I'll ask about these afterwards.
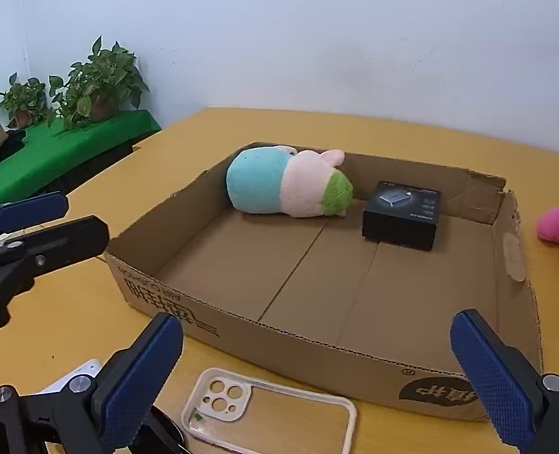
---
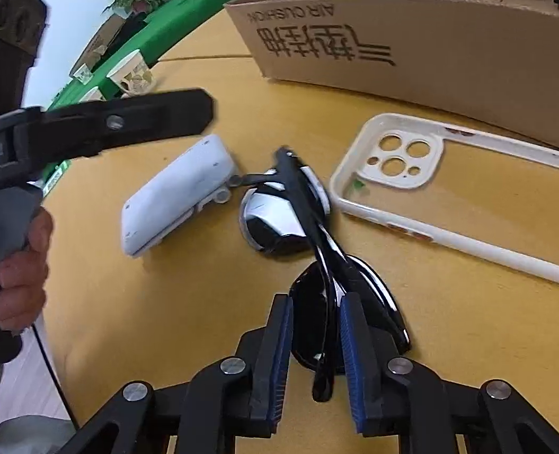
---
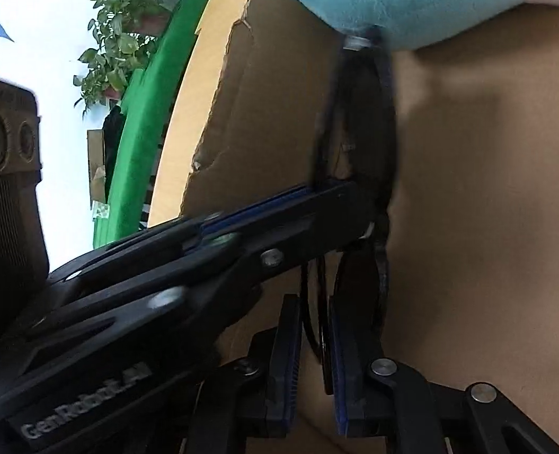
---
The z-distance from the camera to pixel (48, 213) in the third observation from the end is 18.5 cm.
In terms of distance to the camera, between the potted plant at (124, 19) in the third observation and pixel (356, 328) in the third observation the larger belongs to the potted plant at (124, 19) in the third observation.
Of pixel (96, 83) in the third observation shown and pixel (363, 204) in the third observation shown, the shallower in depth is pixel (363, 204) in the third observation shown.
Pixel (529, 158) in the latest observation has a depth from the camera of 9.7 cm.
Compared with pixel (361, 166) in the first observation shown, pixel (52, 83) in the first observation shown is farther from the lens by 52.4 cm.
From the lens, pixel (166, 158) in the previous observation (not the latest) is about 31.7 cm away.
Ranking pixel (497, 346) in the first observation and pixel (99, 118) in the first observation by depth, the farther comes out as pixel (99, 118) in the first observation.
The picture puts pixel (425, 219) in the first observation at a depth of 39.1 cm.
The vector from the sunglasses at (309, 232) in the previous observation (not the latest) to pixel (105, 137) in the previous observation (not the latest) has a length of 10.0 cm.
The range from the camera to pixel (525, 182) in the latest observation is 9.8 cm.
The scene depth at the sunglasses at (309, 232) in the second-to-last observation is 15.6 cm.
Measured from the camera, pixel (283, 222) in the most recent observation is 10.0 cm away.
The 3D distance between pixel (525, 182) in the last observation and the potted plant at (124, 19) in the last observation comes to 111.1 cm.
